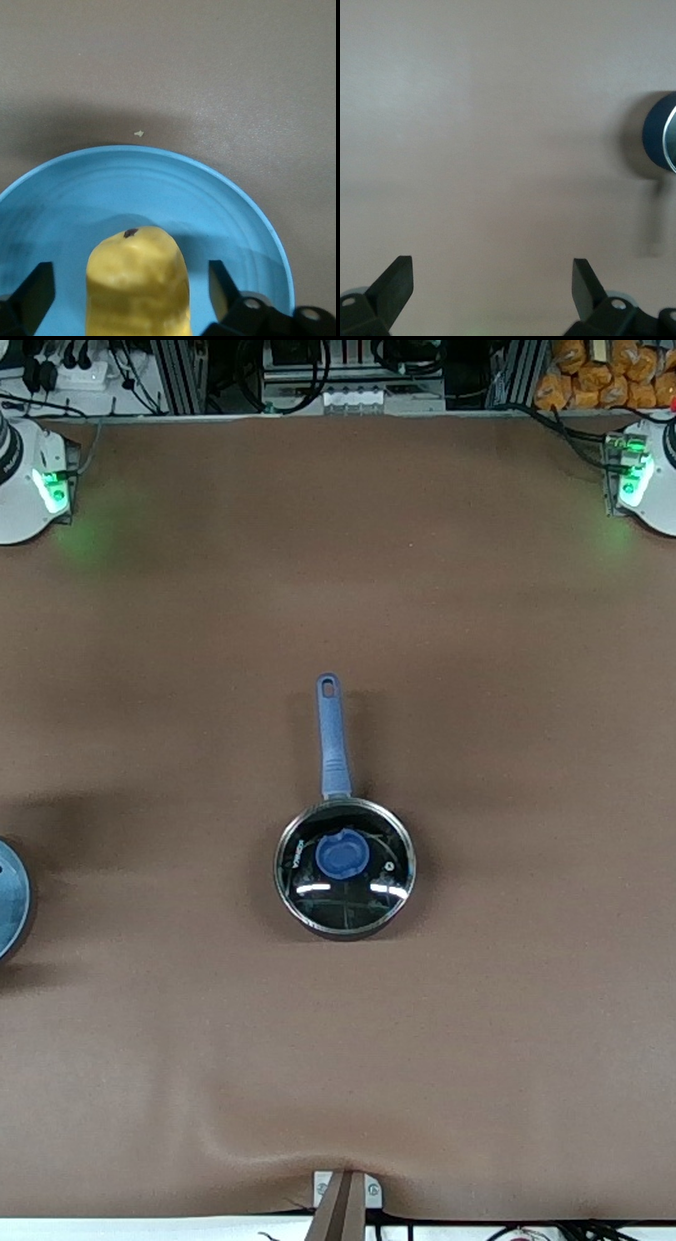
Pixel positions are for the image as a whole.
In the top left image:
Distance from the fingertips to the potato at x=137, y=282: 37 mm.
